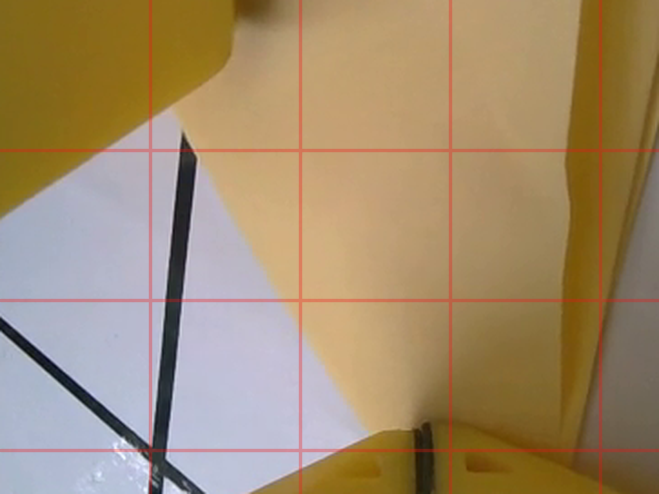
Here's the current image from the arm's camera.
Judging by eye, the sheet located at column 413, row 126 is 3.2 inches from the camera.
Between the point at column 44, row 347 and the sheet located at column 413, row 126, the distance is 4.3 inches.
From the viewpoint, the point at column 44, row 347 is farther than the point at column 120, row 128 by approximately 3.4 inches.
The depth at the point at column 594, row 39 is 2.6 inches.
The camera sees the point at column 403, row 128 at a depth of 3.3 inches.
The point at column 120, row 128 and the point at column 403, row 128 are 1.2 inches apart.
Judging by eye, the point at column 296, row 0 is 3.4 inches from the camera.
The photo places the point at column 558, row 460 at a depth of 3.3 inches.
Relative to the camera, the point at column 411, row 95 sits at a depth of 3.2 inches.
